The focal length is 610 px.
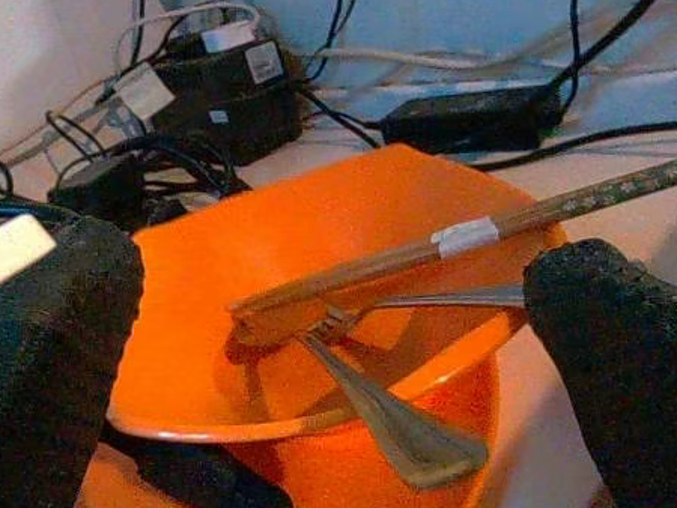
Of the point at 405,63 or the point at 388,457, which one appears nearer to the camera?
the point at 388,457

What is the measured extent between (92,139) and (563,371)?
668 millimetres

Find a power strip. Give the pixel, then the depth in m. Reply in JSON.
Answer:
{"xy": [212, 86], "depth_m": 0.562}

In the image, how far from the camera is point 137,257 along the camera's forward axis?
0.098 meters

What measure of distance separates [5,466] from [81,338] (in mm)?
19

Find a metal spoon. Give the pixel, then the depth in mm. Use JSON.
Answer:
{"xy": [385, 417], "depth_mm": 131}

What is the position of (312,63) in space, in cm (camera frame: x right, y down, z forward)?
(-2.7, -19.4, 60.2)

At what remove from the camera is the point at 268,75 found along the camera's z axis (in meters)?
0.583

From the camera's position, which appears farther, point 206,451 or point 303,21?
point 303,21

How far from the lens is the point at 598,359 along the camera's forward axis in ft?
0.284

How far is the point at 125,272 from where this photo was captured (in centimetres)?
9.2

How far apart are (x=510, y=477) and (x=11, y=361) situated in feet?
0.622

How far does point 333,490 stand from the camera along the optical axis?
21.8 cm

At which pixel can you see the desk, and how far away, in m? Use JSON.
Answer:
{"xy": [641, 230], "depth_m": 0.324}

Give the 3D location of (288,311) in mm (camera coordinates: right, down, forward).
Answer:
(-22, 25, 263)

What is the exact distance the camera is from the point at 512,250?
21.3 cm

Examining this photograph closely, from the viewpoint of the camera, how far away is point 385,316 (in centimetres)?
25.1

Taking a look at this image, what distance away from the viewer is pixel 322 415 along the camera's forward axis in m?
0.157

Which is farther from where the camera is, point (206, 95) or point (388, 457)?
point (206, 95)

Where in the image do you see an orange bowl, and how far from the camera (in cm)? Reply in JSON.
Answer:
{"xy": [271, 251], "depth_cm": 31.5}

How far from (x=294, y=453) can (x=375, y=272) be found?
7.6cm
